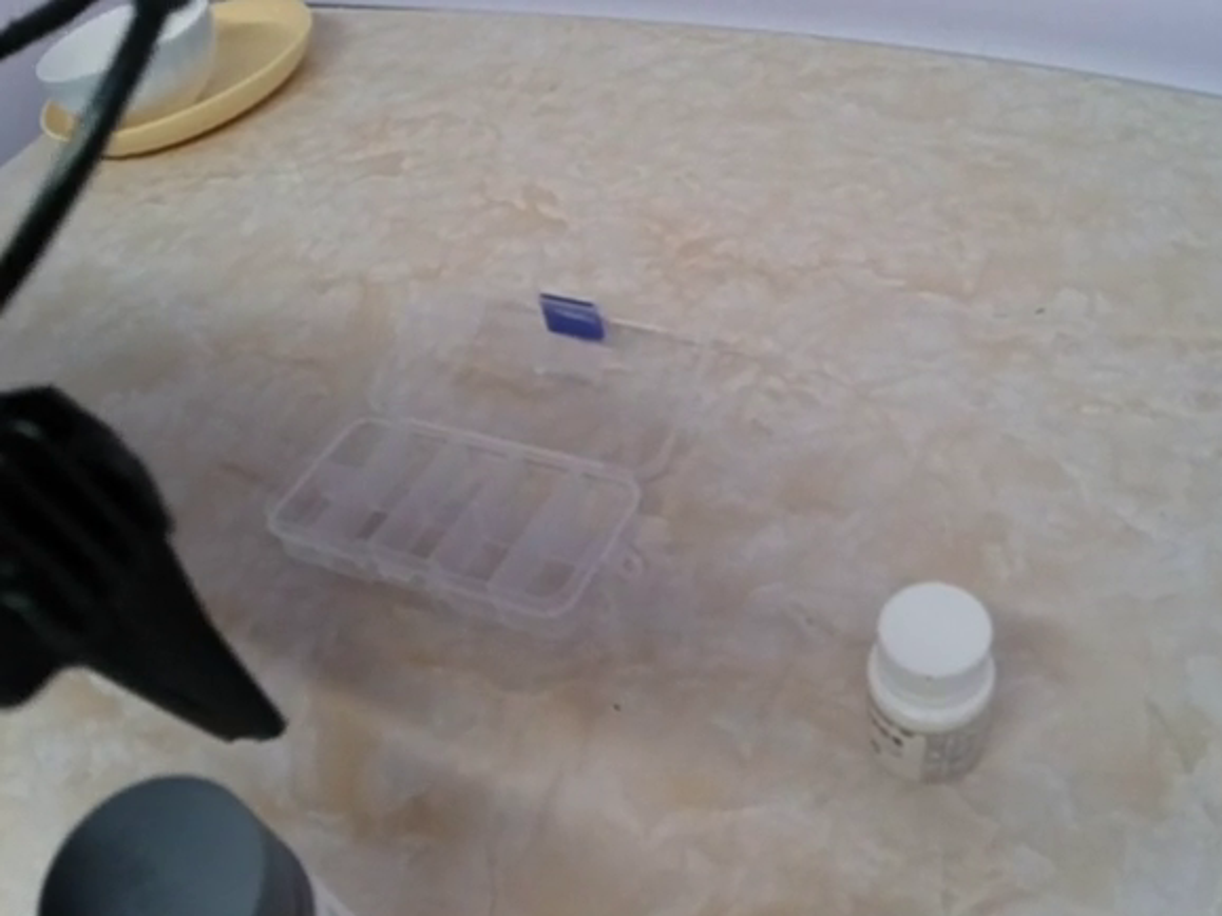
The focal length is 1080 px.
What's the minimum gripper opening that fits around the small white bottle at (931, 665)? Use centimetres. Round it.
3
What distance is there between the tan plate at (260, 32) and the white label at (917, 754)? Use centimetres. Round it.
69
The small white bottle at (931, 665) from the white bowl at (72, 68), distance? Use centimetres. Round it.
67
